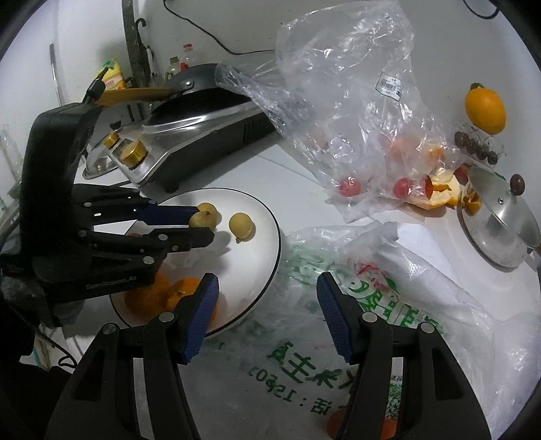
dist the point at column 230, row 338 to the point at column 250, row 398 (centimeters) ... 5.2
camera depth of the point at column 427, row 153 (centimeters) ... 19.5
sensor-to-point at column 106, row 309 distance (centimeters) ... 16.1
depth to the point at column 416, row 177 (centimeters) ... 20.9
